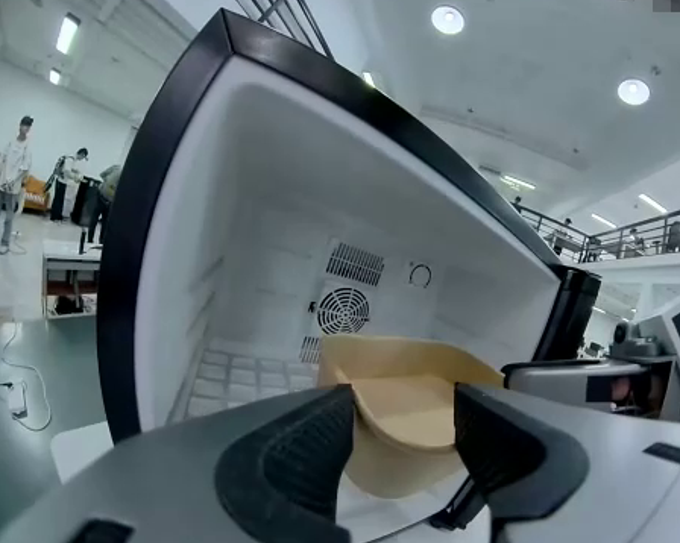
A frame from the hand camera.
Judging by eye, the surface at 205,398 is 20.5 centimetres from the camera.
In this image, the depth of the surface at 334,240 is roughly 33.1 centimetres.
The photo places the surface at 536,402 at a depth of 5.4 centimetres.
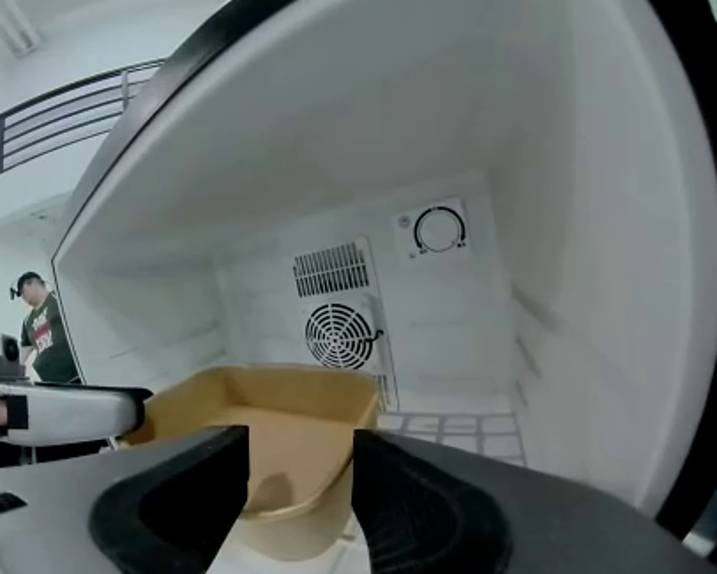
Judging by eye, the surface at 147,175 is 9.8 centimetres from the camera.
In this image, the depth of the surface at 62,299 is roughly 16.0 centimetres.
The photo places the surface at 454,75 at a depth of 8.9 centimetres.
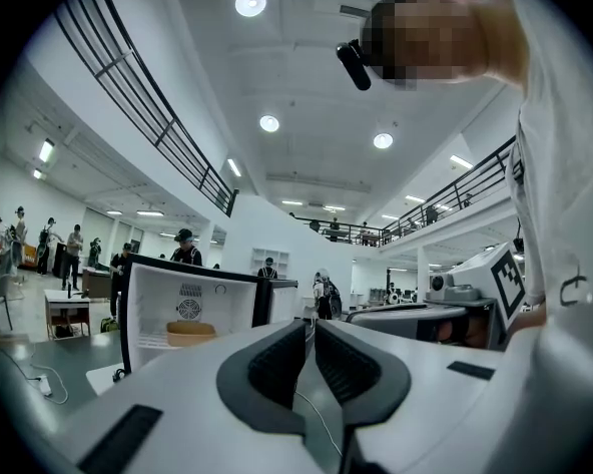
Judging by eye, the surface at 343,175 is 508.3 centimetres from the camera.
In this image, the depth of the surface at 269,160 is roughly 502.2 centimetres.
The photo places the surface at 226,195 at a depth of 447.8 centimetres.
